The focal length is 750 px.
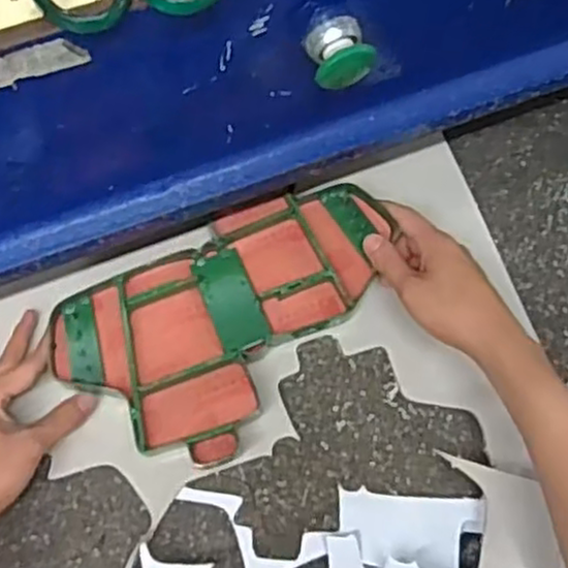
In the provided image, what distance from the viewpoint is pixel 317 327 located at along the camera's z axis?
617 mm

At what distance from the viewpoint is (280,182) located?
1.821ft

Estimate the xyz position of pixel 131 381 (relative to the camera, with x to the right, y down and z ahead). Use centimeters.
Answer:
(-11.6, 7.3, 57.7)

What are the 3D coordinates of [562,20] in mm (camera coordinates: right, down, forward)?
(206, -195, 542)

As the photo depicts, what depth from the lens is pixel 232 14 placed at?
0.39 m

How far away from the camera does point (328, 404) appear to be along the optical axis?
62.5 centimetres

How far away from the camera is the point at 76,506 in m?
0.59

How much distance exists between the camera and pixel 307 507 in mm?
602

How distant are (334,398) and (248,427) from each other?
75 millimetres

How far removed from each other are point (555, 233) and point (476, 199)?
0.241ft

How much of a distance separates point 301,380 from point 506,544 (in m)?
0.19

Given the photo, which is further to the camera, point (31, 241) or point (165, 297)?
point (165, 297)

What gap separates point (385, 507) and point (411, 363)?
0.369 feet

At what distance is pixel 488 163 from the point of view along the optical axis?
0.69 metres

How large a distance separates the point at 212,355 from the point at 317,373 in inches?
3.49

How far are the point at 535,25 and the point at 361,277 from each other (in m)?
0.23

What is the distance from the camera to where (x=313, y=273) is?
0.62 metres

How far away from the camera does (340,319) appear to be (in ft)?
2.02

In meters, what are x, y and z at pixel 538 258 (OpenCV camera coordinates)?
(0.223, -0.024, 0.670)

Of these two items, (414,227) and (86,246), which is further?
(414,227)

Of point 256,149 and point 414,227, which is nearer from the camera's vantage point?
point 256,149
